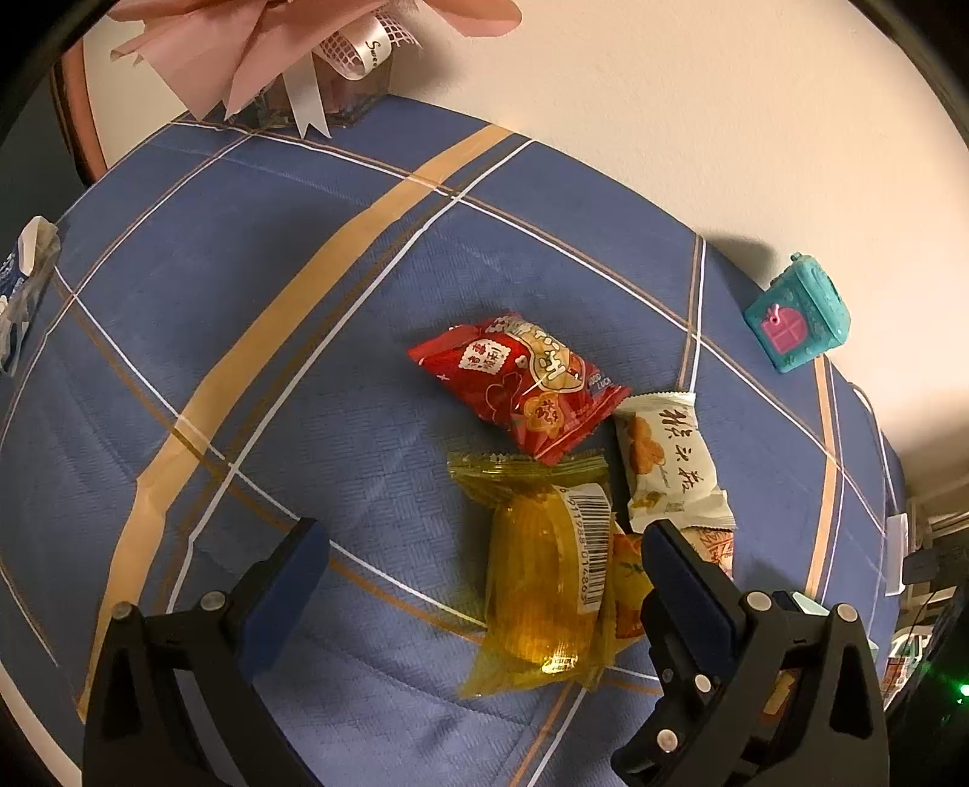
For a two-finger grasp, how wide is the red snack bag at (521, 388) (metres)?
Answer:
0.050 m
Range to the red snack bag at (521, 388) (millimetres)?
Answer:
152 mm
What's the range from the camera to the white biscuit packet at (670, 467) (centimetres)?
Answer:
16.7 cm
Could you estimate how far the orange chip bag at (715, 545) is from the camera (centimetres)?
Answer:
14.6 cm
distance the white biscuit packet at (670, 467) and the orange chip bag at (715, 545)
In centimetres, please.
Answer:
4.7 cm
